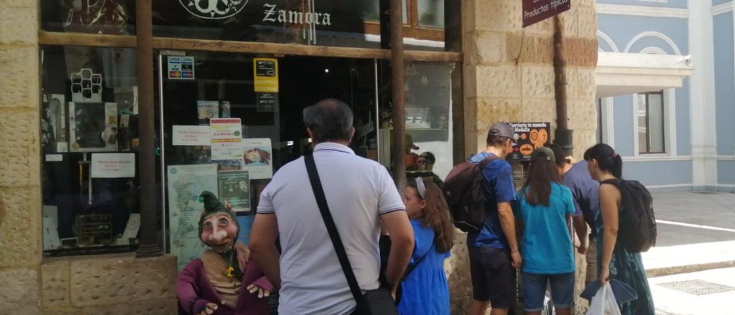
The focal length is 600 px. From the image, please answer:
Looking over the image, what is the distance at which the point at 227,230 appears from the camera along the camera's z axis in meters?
3.80

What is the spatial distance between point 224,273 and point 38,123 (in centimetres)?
192

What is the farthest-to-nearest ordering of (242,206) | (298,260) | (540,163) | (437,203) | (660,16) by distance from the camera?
(660,16), (242,206), (540,163), (437,203), (298,260)

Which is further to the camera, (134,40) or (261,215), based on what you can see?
(134,40)

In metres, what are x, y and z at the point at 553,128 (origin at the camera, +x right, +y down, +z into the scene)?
(1.86, -0.29, 5.98)

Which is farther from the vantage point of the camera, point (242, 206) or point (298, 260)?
point (242, 206)

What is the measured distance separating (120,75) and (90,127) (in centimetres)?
48

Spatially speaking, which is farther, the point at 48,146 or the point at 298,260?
the point at 48,146

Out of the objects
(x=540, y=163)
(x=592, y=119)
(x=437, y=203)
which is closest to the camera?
(x=437, y=203)

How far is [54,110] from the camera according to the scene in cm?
461

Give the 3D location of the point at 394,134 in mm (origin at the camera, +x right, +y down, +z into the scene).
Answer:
(249, -212, 5457)

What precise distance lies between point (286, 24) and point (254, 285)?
275cm

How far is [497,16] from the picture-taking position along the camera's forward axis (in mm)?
5793

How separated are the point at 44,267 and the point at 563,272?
378 centimetres

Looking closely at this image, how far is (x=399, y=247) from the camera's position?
253 cm

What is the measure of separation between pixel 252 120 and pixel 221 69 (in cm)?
50

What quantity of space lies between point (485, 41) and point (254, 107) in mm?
2290

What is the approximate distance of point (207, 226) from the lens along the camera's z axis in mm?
3805

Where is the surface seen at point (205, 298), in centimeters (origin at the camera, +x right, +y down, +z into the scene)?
(-101, 87, 373)

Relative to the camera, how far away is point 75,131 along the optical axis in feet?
15.3

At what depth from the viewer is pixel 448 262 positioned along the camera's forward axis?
5.48 meters

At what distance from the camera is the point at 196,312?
3.50m

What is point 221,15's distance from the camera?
5.16 m
